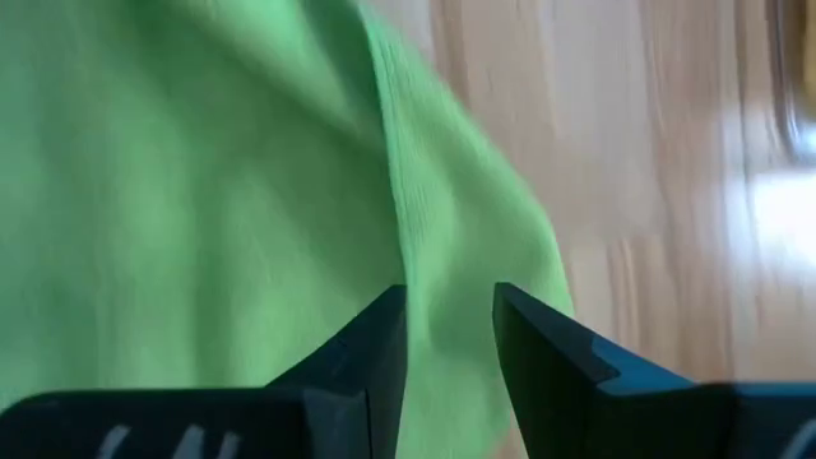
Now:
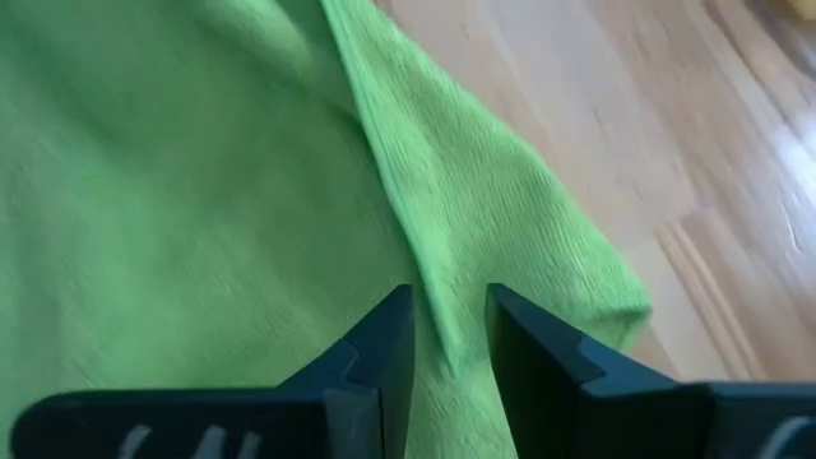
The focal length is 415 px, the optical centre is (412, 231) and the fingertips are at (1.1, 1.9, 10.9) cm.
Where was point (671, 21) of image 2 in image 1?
[703, 53]
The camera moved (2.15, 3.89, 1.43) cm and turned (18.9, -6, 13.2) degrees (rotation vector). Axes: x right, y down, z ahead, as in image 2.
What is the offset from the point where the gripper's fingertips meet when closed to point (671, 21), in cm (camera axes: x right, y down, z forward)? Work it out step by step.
In image 1: (703, 53)
Lens distortion: small
With the camera's turn undone = (703, 53) rotated by (-18.9, 6, -13.2) degrees = (704, 129)
Shift in y = 129 - 21 = 108 px
Pixels from centre = 129 - 231 = -102 px
Depth = (focal length · move down - pixels from centre · move ahead) / shift = (415 · 3.89 - (-102) · 1.43) / 108 = (1614.35 - (-145.86)) / 108 = 1760.21 / 108 = 16.3 cm
Right of the camera ≈ 10.3 cm
Down from the camera ≈ -8.4 cm
Offset = (right, down, depth) - fingertips = (10.3, -8.4, 16.3) - (1.1, 1.9, 10.9) = (9.2, -10.3, 5.4) cm
Between the fingers? no
